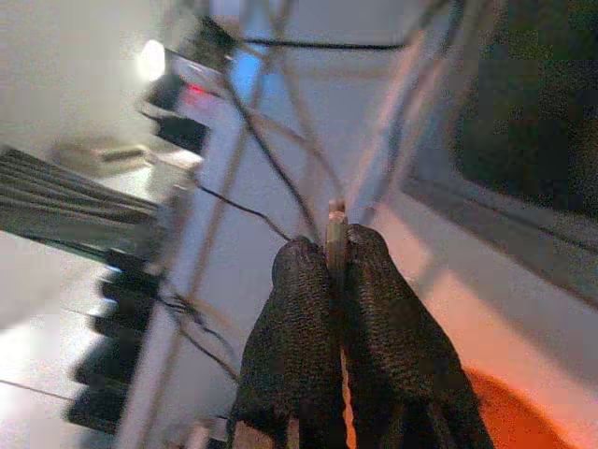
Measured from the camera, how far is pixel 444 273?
0.28 m

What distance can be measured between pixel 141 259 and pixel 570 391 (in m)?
0.52

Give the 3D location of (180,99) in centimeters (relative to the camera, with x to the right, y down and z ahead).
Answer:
(-16.3, -16.8, 50.2)

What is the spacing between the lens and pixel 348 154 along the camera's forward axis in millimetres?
479

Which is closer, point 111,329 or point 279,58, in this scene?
point 279,58

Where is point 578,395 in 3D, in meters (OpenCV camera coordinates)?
(0.113, 0.069, 0.153)

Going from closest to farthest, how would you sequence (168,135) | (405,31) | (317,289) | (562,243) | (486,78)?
(317,289) < (562,243) < (486,78) < (405,31) < (168,135)

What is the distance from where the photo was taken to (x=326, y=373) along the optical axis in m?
0.06

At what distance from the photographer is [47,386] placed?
74.4cm

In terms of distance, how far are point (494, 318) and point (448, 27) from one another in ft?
1.18

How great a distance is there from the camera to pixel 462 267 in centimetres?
26.5

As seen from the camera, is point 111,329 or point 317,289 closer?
point 317,289

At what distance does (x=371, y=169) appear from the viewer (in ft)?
1.58

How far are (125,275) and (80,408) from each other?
26.0 centimetres

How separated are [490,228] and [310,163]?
26.2 cm

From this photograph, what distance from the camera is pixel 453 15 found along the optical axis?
0.43 m

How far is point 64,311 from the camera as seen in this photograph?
3.111ft
